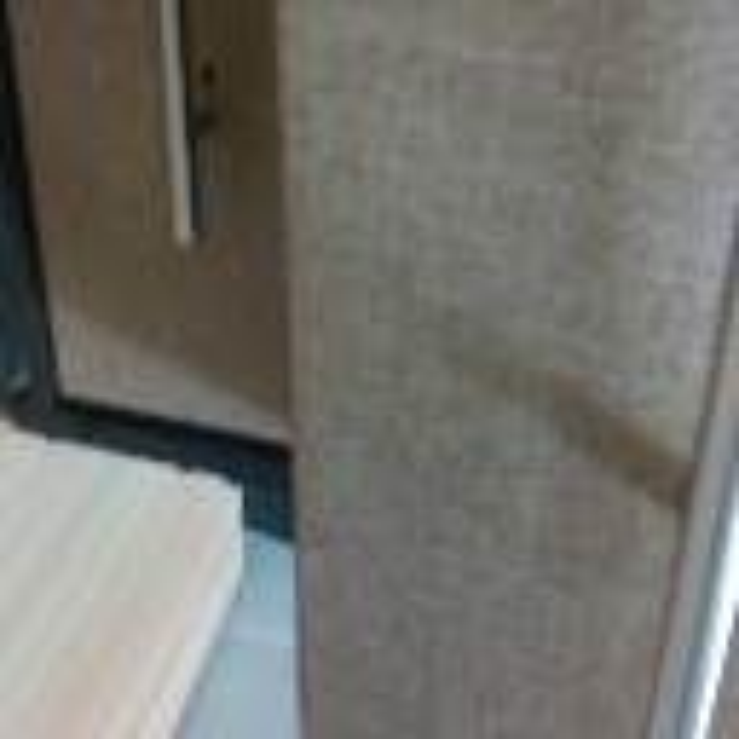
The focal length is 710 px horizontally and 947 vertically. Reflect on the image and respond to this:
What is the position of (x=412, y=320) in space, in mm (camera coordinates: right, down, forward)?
(10, -9, 172)

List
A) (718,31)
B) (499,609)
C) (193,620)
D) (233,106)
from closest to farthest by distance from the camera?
(718,31) → (499,609) → (233,106) → (193,620)

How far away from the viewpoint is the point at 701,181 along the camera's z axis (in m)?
0.14

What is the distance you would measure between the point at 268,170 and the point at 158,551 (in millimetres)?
359

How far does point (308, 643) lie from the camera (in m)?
0.21

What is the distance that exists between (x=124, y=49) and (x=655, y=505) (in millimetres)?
282

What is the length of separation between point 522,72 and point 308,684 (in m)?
0.15

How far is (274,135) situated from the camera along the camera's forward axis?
328mm

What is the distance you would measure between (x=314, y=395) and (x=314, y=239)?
32 millimetres

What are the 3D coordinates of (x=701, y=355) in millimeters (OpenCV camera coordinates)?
(71, -2, 155)

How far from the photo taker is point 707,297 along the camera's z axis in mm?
151

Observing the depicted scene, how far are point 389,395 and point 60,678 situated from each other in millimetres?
401

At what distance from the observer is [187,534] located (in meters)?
0.66

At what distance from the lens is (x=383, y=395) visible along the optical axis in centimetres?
18.0

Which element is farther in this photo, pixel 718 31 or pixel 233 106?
pixel 233 106

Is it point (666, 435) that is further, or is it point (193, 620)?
point (193, 620)

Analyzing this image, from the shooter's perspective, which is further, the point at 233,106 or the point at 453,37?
the point at 233,106

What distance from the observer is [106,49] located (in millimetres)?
339

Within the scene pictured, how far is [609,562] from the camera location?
0.581ft

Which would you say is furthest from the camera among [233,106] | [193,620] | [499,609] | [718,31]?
[193,620]

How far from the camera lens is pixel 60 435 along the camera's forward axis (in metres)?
0.41

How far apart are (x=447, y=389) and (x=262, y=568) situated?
70.8 cm

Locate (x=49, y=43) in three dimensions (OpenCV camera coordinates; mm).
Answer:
(-155, -117, 347)
